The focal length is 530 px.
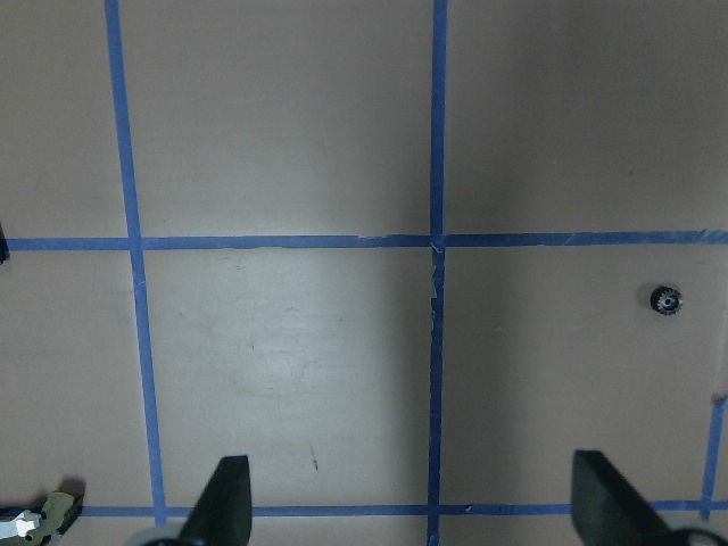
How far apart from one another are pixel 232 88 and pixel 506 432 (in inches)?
14.09

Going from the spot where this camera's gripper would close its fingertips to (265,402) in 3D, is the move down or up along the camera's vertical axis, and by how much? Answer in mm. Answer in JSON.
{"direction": "down", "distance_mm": 50}

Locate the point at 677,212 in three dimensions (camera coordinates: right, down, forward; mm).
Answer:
(244, -50, 414)

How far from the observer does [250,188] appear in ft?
1.35

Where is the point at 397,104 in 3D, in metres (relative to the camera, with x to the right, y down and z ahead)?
(0.023, -0.129, 0.399)

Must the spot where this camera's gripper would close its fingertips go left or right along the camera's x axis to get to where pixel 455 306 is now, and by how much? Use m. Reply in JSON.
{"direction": "right", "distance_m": 0.060}

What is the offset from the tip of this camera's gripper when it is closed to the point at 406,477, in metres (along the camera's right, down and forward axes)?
(0.022, 0.119, 0.301)

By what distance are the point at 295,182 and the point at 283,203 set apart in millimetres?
18

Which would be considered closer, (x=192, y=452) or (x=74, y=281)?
(x=74, y=281)

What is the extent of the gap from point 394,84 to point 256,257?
0.17m

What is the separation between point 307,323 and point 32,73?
28.1 cm

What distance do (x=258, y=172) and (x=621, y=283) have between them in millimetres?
303

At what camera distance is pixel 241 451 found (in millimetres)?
456

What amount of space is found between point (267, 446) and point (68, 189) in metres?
0.26

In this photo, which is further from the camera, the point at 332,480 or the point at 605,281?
the point at 332,480

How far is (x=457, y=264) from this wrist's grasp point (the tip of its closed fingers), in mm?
278

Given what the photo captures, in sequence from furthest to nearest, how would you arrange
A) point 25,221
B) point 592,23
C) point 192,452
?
point 192,452 → point 25,221 → point 592,23

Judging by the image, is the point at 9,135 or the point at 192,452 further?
the point at 192,452

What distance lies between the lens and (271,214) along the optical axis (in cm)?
41.5

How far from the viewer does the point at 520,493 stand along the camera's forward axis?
0.46 metres

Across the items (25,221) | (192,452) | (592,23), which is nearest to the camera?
(592,23)

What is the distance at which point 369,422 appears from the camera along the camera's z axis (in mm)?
451

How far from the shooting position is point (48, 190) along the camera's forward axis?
16.20 inches

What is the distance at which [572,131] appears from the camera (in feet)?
1.32

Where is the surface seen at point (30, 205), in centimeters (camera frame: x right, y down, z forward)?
(-26.5, -5.5, 41.4)

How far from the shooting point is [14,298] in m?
0.43

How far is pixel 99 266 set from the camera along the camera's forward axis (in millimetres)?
424
